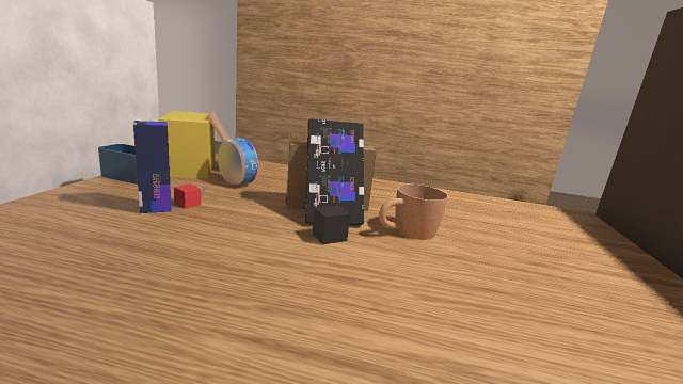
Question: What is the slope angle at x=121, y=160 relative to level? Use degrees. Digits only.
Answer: 90

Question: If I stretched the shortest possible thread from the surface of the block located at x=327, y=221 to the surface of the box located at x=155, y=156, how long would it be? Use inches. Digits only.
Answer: 8.2

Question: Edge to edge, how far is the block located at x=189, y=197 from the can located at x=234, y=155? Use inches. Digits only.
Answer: 3.5

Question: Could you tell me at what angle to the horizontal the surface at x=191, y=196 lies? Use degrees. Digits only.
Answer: 89

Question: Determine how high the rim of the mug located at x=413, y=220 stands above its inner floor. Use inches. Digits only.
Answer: 2.4

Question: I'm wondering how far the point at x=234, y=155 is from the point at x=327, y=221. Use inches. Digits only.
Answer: 10.2

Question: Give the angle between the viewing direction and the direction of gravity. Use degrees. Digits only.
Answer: 72

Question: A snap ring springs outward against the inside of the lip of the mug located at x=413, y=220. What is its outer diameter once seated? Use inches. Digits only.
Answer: 2.8

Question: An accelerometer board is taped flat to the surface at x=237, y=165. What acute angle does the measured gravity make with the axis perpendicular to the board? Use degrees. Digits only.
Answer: 90

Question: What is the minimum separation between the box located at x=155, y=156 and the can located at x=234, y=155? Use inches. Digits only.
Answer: 4.9

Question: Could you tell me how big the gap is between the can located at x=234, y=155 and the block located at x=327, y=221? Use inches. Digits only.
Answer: 7.8

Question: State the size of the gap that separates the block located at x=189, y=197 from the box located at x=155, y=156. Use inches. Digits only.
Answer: 0.3

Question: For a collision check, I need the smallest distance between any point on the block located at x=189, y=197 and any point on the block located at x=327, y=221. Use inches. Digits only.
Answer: 7.5

